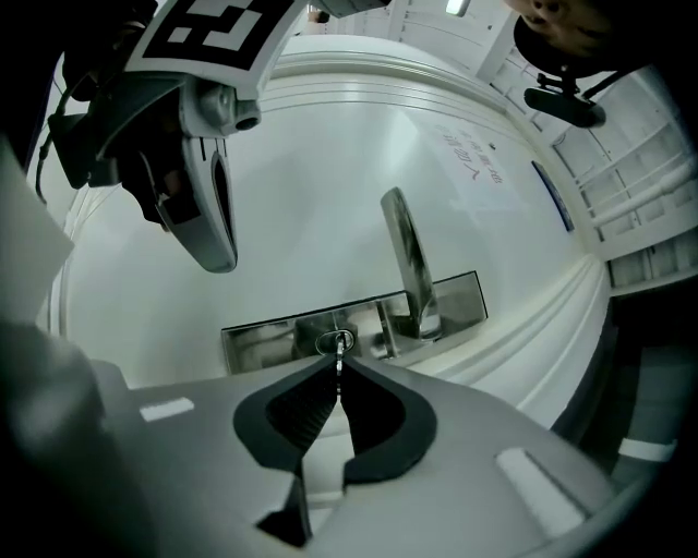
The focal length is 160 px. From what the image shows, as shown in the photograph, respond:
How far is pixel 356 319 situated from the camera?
16.4cm

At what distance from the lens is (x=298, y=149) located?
22.4 cm

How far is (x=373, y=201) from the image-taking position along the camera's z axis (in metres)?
0.211

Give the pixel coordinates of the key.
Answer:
[341,349]

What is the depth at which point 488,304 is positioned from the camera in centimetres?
19.0

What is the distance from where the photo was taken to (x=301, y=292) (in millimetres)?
178

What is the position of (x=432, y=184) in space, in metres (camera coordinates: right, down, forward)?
(0.138, -0.147, 0.228)

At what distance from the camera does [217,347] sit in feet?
0.501

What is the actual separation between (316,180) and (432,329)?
230 millimetres

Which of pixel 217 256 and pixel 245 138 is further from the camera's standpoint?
pixel 245 138

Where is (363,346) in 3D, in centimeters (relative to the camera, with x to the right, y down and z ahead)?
(1.7, 7.1, 15.7)

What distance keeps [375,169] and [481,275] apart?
8.79 inches

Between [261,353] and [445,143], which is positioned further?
[445,143]

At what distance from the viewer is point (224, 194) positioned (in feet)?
0.346

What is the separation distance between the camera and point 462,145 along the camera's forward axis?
271mm

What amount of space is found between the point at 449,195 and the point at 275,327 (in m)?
0.311

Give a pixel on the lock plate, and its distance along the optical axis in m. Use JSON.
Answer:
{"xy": [262, 340], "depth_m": 0.155}

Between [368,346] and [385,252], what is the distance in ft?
0.361

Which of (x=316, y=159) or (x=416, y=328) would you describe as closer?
(x=416, y=328)
